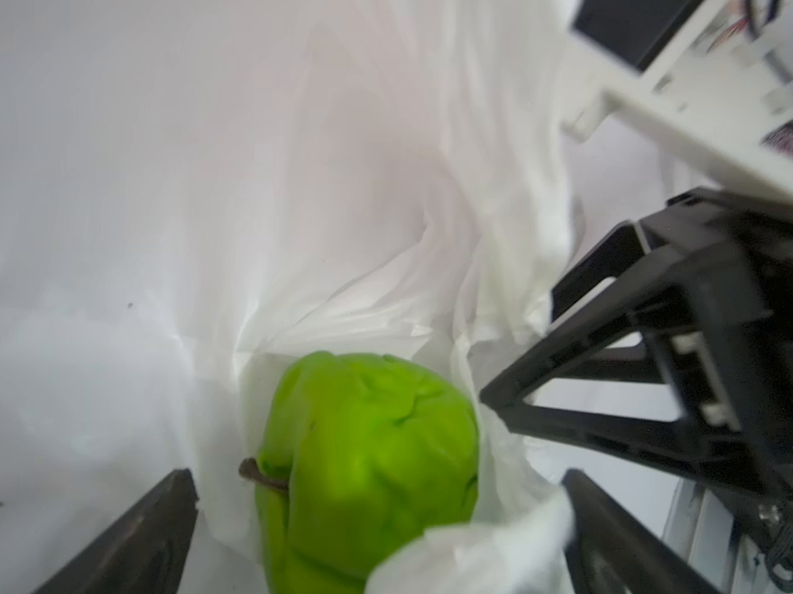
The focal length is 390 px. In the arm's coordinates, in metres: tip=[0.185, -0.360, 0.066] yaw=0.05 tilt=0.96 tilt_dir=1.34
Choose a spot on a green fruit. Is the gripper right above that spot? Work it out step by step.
Green fruit: pixel (354, 515)
Going straight down, the gripper lands at: (374, 498)
Offset right in the picture ≈ -0.005 m
Offset up in the picture ≈ -0.004 m
Picture right, in the arm's axes = (cos(yaw), sin(yaw)) = (cos(0.05), sin(0.05)) = (0.999, 0.050)
Picture up, in the arm's axes = (-sin(yaw), cos(yaw)) = (-0.050, 0.999)
Move = offset right × picture right + offset up × picture up = -0.005 × (0.999, 0.050) + (-0.004) × (-0.050, 0.999) = (-0.005, -0.004) m
Target = tip + move = (0.185, -0.360) + (-0.005, -0.004) = (0.180, -0.364) m
Distance to move = √((-0.005)² + (-0.004)²) = 0.006 m
Lined up (within 0.02 m)? 0.006 < 0.02, so yes
